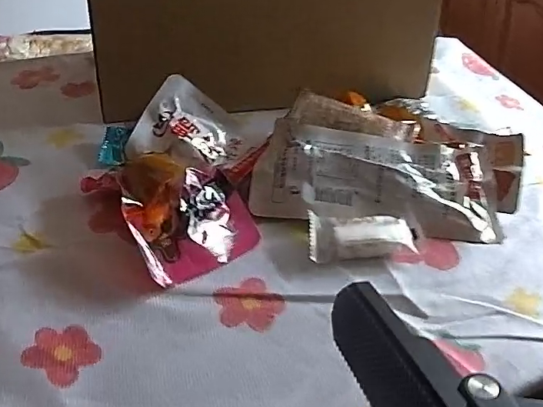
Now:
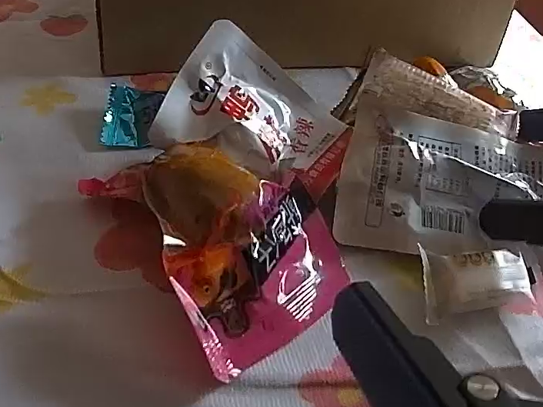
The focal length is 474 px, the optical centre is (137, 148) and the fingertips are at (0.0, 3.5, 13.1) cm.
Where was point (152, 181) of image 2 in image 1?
[124, 177]
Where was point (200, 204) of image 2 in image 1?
[148, 181]
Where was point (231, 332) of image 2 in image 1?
[168, 259]
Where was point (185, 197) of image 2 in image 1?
[140, 179]
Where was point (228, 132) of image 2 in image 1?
[177, 146]
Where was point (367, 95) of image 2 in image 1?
[284, 119]
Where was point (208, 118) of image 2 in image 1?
[163, 138]
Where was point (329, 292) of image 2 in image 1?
[243, 243]
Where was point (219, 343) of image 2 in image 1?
[161, 266]
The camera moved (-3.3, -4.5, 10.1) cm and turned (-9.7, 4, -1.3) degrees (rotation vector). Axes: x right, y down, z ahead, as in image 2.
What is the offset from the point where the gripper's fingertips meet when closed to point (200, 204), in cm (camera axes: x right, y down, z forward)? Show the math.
Match in image 1: (148, 181)
Lens distortion: small
Corrected for the turn = (148, 181) rotated by (9.7, -4, 1.3) degrees = (115, 100)
Shift in y = 100 - 204 = -104 px
Pixels from centre = 100 - 148 = -48 px
Depth = (focal length * move down - pixels from centre * move ahead) / shift = (474 * (-4.5) - (-48) * 10.1) / (-104) = (-2133 - (-484.8)) / (-104) = -1648.2 / (-104) = 15.8 cm
Right of the camera = (x - centre x) * depth / focal length = (200 - 137) * 15.8 / 474 = 2.1 cm
Down from the camera = (y - centre y) * depth / focal length = (204 - 148) * 15.8 / 474 = 1.9 cm
Offset = (right, down, depth) - fingertips = (2.1, 1.9, 15.8) - (0.0, 3.5, 13.1) = (2.1, -1.6, 2.7) cm
Between the fingers? no
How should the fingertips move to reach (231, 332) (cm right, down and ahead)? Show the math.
Match in image 1: (168, 259)
Lens distortion: noticeable, but triangulation still works here
Corrected for the turn = (168, 259) rotated by (9.7, -4, 1.3) degrees = (133, 177)
Shift in y = 177 - 332 = -155 px
Pixels from centre = 177 - 148 = 29 px
Depth = (focal length * move down - pixels from centre * move ahead) / shift = (474 * (-4.5) - 29 * 10.1) / (-155) = (-2133 - 292.9) / (-155) = -2425.9 / (-155) = 15.7 cm
Right of the camera ≈ 3.3 cm
Down from the camera ≈ 6.5 cm
Offset = (right, down, depth) - fingertips = (3.3, 6.5, 15.7) - (0.0, 3.5, 13.1) = (3.3, 3.0, 2.6) cm
Between the fingers? no
